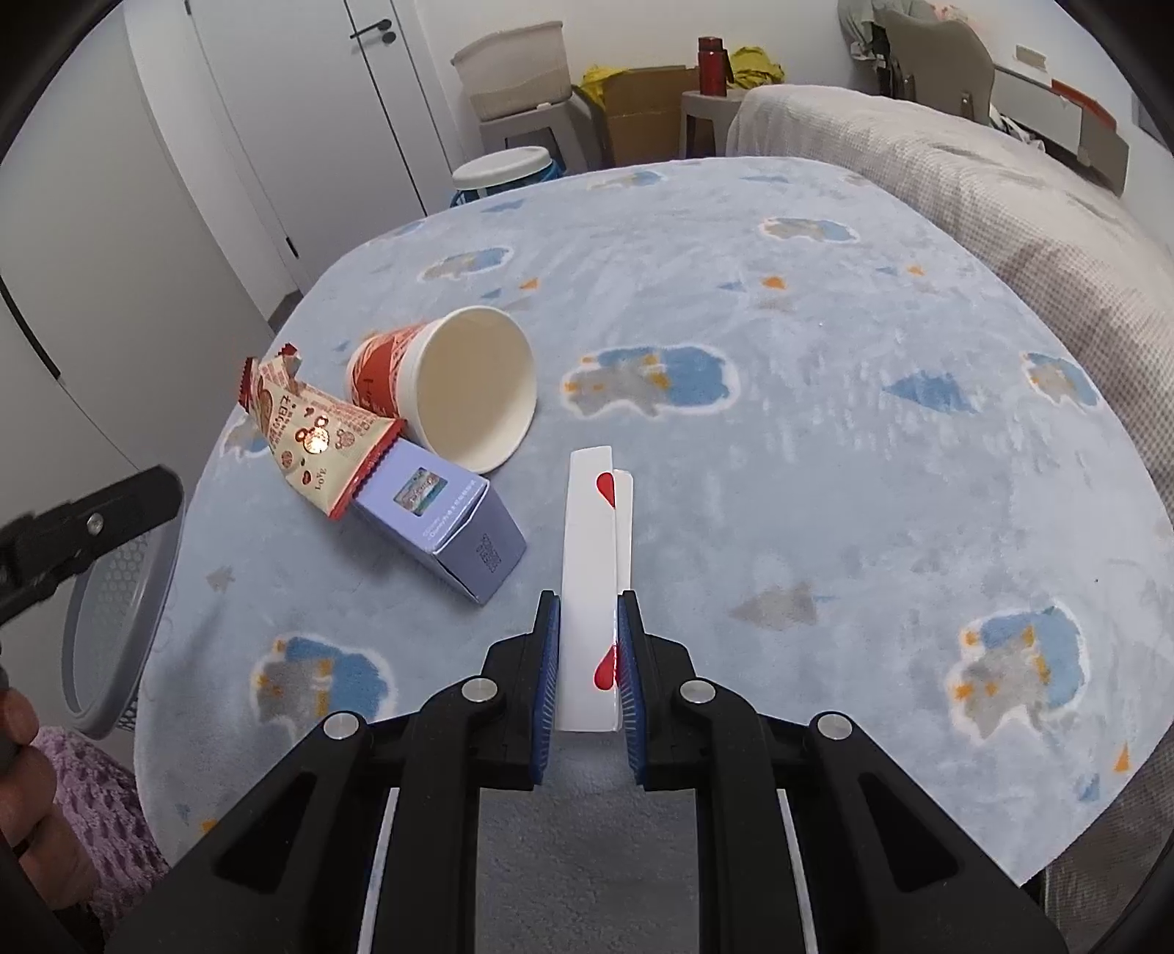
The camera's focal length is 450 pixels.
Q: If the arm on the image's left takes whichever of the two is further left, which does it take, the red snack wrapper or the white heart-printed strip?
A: the red snack wrapper
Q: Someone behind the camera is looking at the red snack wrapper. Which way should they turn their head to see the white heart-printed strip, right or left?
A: right
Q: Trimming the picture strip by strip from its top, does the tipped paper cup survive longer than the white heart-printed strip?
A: no
